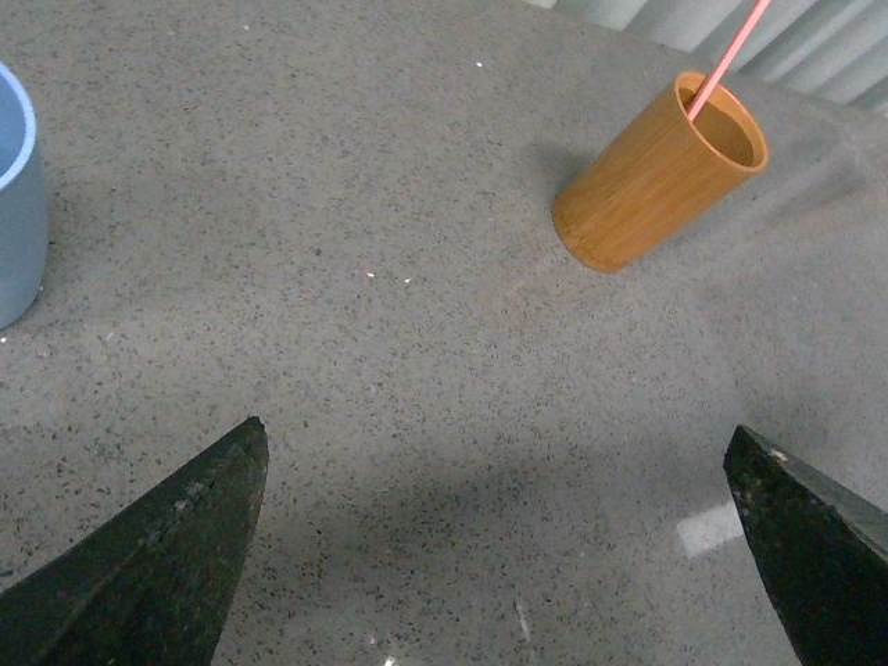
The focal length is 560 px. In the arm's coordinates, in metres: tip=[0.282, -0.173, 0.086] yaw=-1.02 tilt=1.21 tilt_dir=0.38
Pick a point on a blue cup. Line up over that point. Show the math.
Blue cup: pixel (22, 188)
Where the gripper would land: (282, 619)
Error right in the image ≈ -0.124 m
Error up in the image ≈ 0.097 m
Image right, in the arm's axes = (cos(yaw), sin(yaw)) = (cos(-1.02), sin(-1.02)) = (0.523, -0.852)
Image up, in the arm's axes = (-sin(yaw), cos(yaw)) = (0.852, 0.523)
Move = error right × image right + error up × image up = -0.124 × (0.523, -0.852) + 0.097 × (0.852, 0.523) = (0.018, 0.156) m
Goal = tip + move = (0.282, -0.173) + (0.018, 0.156) = (0.300, -0.017) m
Distance to move = √(0.018² + 0.156²) = 0.157 m
Already lined up (within 0.02 m)? 0.157 ≥ 0.02, so no
